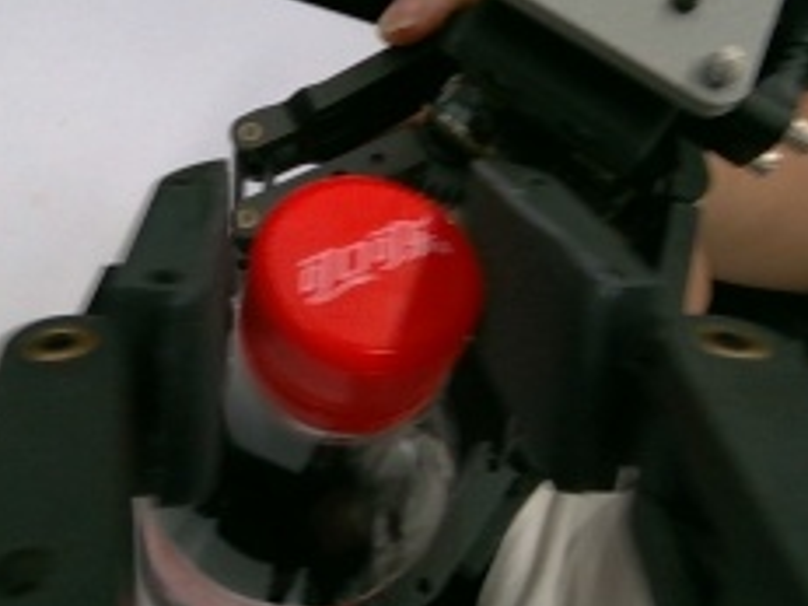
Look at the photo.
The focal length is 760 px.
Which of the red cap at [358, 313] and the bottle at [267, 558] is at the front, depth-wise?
The red cap.
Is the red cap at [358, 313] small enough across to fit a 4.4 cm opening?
Yes.
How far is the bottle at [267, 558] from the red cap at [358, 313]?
About 5.7 cm.
